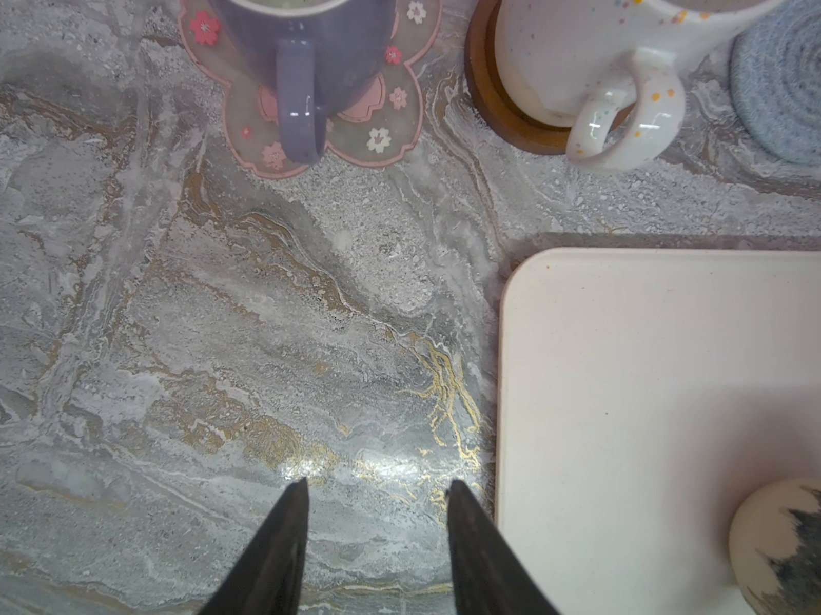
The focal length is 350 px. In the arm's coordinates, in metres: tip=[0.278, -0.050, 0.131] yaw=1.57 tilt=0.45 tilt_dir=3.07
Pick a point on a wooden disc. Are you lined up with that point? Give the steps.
Wooden disc: pixel (537, 137)
Where the gripper would land: (367, 384)
Error right in the picture ≈ 0.101 m
Error up in the picture ≈ 0.140 m
Picture right, in the arm's axes = (cos(yaw), sin(yaw)) = (cos(1.57), sin(1.57)) = (0.001, 1.000)
Picture up, in the arm's axes = (-sin(yaw), cos(yaw)) = (-1.000, 0.001)
Move = error right × picture right + error up × picture up = 0.101 × (0.001, 1.000) + 0.140 × (-1.000, 0.001) = (-0.140, 0.101) m
Target = tip + move = (0.278, -0.050) + (-0.140, 0.101) = (0.138, 0.051) m
Length of the move = √((-0.140)² + 0.101²) = 0.173 m
Lined up (within 0.02 m)? 0.173 ≥ 0.02, so no
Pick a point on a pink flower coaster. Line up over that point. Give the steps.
Pink flower coaster: pixel (373, 131)
Where the gripper would land: (367, 384)
Error right in the picture ≈ 0.004 m
Error up in the picture ≈ 0.146 m
Picture right, in the arm's axes = (cos(yaw), sin(yaw)) = (cos(1.57), sin(1.57)) = (0.001, 1.000)
Picture up, in the arm's axes = (-sin(yaw), cos(yaw)) = (-1.000, 0.001)
Move = error right × picture right + error up × picture up = 0.004 × (0.001, 1.000) + 0.146 × (-1.000, 0.001) = (-0.146, 0.004) m
Target = tip + move = (0.278, -0.050) + (-0.146, 0.004) = (0.132, -0.046) m
Length of the move = √((-0.146)² + 0.004²) = 0.146 m
Lined up to begin with (within 0.02 m)? 0.146 ≥ 0.02, so no
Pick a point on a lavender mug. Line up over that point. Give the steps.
Lavender mug: pixel (311, 45)
Where the gripper would land: (367, 384)
Error right in the picture ≈ -0.023 m
Error up in the picture ≈ 0.144 m
Picture right, in the arm's axes = (cos(yaw), sin(yaw)) = (cos(1.57), sin(1.57)) = (0.001, 1.000)
Picture up, in the arm's axes = (-sin(yaw), cos(yaw)) = (-1.000, 0.001)
Move = error right × picture right + error up × picture up = -0.023 × (0.001, 1.000) + 0.144 × (-1.000, 0.001) = (-0.144, -0.023) m
Target = tip + move = (0.278, -0.050) + (-0.144, -0.023) = (0.134, -0.073) m
Length of the move = √((-0.144)² + (-0.023)²) = 0.146 m
Lined up to begin with (within 0.02 m)? 0.146 ≥ 0.02, so no
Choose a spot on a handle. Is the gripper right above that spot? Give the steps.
Handle: pixel (301, 114)
Where the gripper would land: (367, 384)
Error right in the picture ≈ -0.028 m
Error up in the picture ≈ 0.122 m
Picture right, in the arm's axes = (cos(yaw), sin(yaw)) = (cos(1.57), sin(1.57)) = (0.001, 1.000)
Picture up, in the arm's axes = (-sin(yaw), cos(yaw)) = (-1.000, 0.001)
Move = error right × picture right + error up × picture up = -0.028 × (0.001, 1.000) + 0.122 × (-1.000, 0.001) = (-0.122, -0.028) m
Target = tip + move = (0.278, -0.050) + (-0.122, -0.028) = (0.156, -0.078) m
Length of the move = √((-0.122)² + (-0.028)²) = 0.125 m
Lined up (within 0.02 m)? 0.125 ≥ 0.02, so no
